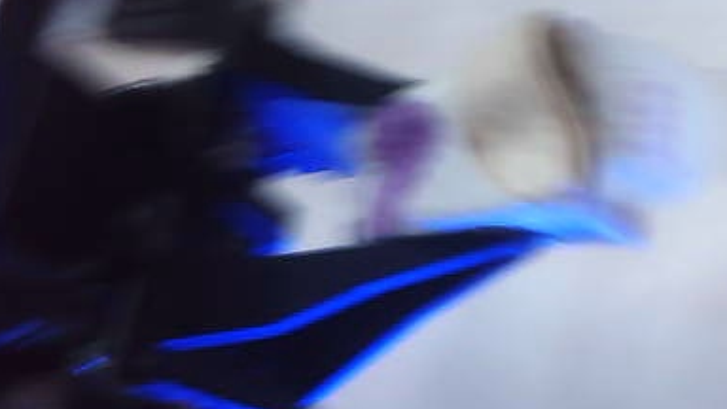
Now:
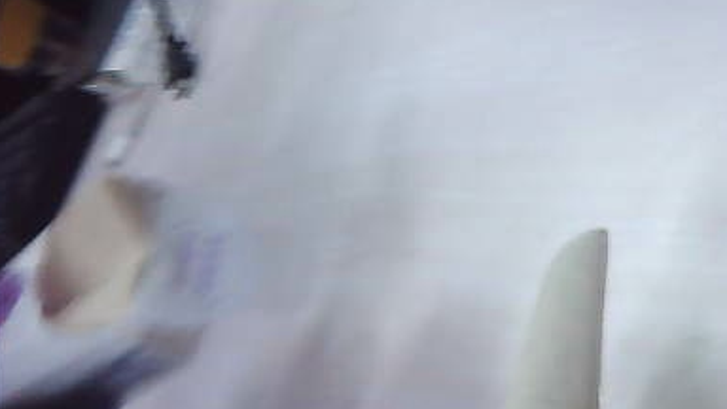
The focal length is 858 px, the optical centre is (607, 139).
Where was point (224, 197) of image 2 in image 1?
[463, 27]
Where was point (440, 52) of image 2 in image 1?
out of view
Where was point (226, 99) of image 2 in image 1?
out of view
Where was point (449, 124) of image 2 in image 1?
out of view
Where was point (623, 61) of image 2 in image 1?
out of view
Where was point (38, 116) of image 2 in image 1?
out of view
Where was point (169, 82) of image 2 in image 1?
out of view
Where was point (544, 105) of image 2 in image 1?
out of view
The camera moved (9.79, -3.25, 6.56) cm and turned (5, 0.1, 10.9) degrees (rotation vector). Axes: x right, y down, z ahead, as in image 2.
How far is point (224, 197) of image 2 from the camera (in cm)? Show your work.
Same point in image 1: (463, 27)
Lens distortion: small
With the camera's turn undone = (463, 27) rotated by (-5, -0.1, -10.9) degrees = (451, 131)
Disparity in x = 451 - 224 = 227 px
Pixels from centre = 451 - 607 = -156 px
Depth = (focal length · move right - pixels from centre · move ahead) / disparity = (858 · 9.79 - (-156) · 6.56) / 227 = (8399.82 - (-1023.36)) / 227 = 9423.18 / 227 = 41.5 cm
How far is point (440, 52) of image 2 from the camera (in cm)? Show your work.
Same point in image 1: out of view, so can't triangulate
Depth ≈ 31.6 cm
